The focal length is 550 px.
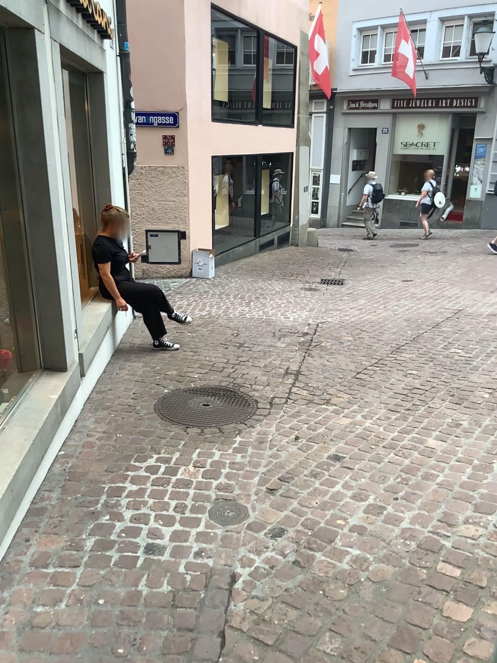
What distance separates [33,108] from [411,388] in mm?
3106

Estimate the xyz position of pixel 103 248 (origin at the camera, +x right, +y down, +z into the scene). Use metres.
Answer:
(-1.27, -0.67, 4.85)

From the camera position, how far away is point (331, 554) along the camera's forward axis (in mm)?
2320

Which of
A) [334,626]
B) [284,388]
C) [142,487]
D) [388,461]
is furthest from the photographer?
[284,388]

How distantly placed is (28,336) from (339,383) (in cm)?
229

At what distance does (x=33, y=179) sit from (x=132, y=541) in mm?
2017

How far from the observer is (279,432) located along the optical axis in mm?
3512

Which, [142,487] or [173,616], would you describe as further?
[142,487]

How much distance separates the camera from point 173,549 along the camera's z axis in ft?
7.83

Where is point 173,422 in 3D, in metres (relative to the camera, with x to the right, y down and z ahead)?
(-0.49, 0.65, 3.66)

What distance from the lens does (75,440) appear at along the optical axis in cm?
335

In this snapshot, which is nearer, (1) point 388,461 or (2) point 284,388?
(1) point 388,461

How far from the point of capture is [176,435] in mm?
3471

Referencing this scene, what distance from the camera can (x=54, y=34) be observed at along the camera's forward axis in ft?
10.7

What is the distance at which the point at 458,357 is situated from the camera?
4.74 meters

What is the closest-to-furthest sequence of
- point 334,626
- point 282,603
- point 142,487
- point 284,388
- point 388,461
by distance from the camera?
point 334,626 → point 282,603 → point 142,487 → point 388,461 → point 284,388

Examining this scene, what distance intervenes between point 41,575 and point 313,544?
44.4 inches

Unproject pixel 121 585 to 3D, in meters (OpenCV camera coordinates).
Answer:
(-0.49, 1.02, 2.16)

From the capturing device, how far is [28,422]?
281 centimetres

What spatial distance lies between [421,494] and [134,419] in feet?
6.22

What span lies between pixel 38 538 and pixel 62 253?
1613mm

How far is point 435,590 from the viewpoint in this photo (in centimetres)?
206
